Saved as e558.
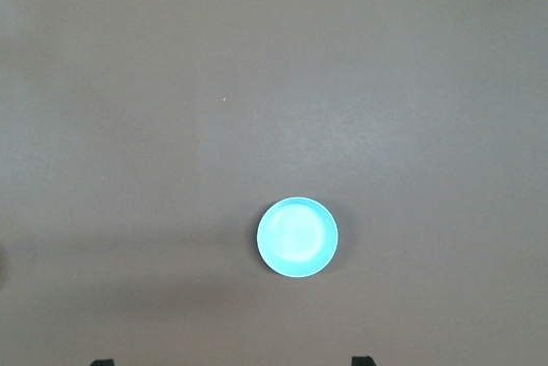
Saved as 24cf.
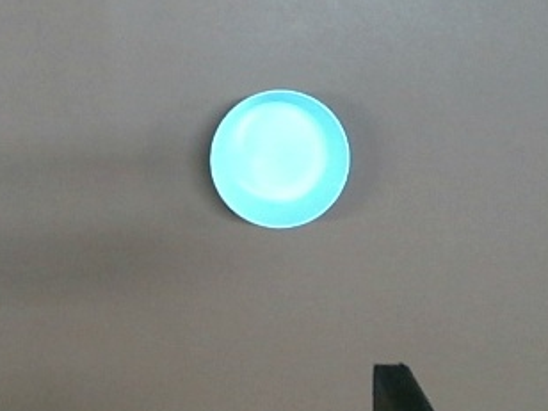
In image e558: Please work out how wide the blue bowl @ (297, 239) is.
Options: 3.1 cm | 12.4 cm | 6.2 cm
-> 12.4 cm
